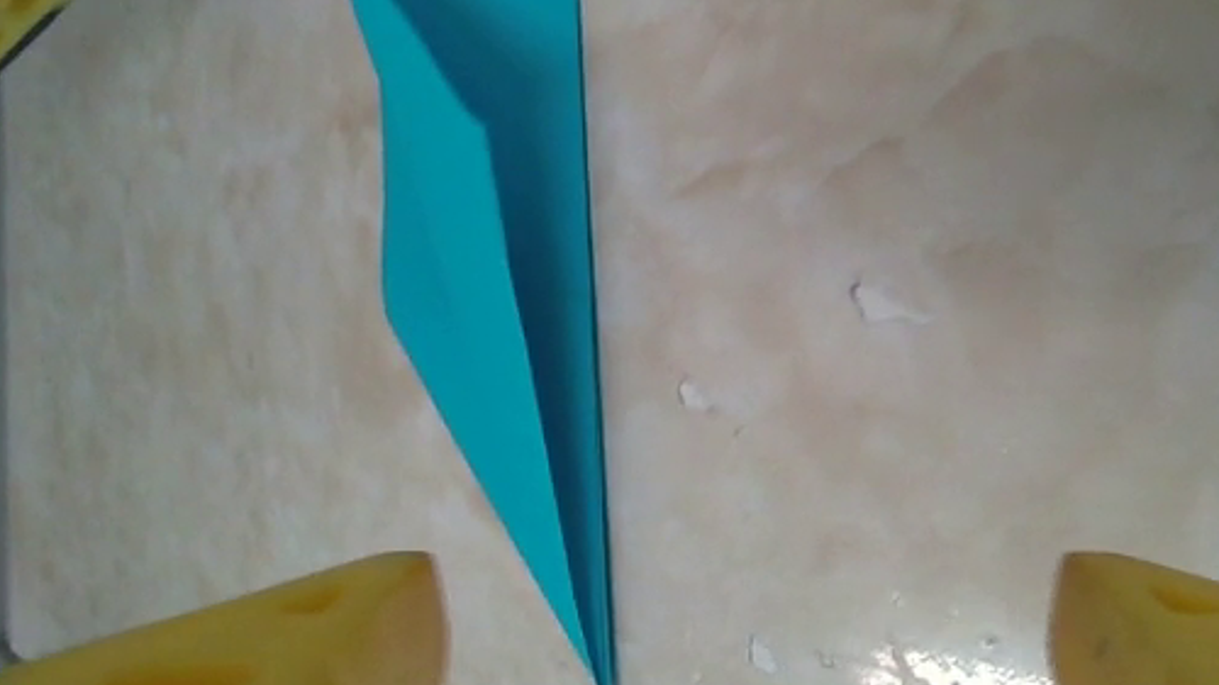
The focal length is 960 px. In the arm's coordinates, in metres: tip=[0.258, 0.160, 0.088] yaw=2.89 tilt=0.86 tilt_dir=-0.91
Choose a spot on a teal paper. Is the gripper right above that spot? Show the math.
Teal paper: pixel (469, 3)
Going straight down, the gripper lands at: (1083, 472)
Gap right in the picture ≈ -0.161 m
Gap up in the picture ≈ 0.104 m
Picture right, in the arm's axes = (cos(yaw), sin(yaw)) = (cos(2.89), sin(2.89)) = (-0.969, 0.249)
Picture up, in the arm's axes = (-sin(yaw), cos(yaw)) = (-0.249, -0.969)
Move = gap right × picture right + gap up × picture up = -0.161 × (-0.969, 0.249) + 0.104 × (-0.249, -0.969) = (0.130, -0.141) m
Target = tip + move = (0.258, 0.160) + (0.130, -0.141) = (0.388, 0.019) m
Distance to move = √(0.130² + (-0.141)²) = 0.192 m
Lined up (within 0.02 m)? 0.192 ≥ 0.02, so no
